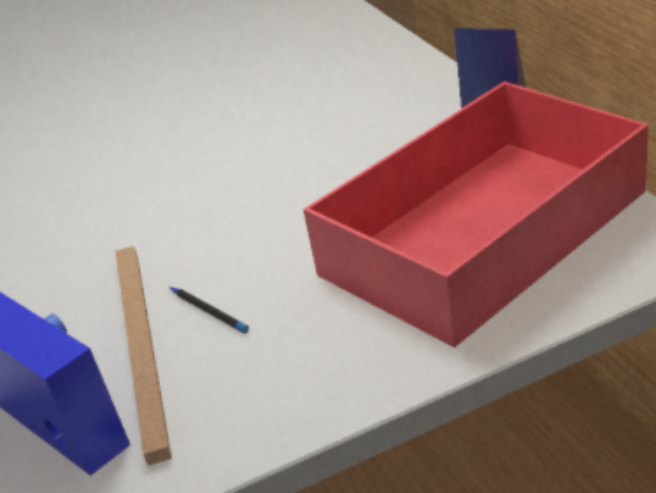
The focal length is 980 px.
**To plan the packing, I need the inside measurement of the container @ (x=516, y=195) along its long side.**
9.8 inches

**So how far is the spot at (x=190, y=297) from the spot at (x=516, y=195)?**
11.8 inches

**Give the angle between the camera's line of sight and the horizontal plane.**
34°

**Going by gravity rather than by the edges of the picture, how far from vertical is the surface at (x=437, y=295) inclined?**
0°

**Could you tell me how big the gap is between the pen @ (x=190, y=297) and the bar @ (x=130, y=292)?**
0.8 inches

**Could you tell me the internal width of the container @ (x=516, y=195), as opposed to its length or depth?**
5.8 inches

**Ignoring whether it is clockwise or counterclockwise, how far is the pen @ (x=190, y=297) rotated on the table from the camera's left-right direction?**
45°

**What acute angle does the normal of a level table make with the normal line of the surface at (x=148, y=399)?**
1°

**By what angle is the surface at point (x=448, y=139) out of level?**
90°

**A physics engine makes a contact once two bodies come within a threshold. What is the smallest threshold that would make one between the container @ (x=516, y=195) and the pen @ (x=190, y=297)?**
3.2 inches

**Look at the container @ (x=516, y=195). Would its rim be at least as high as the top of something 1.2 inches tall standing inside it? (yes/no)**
yes

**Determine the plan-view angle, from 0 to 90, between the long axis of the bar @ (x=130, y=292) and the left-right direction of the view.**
76°

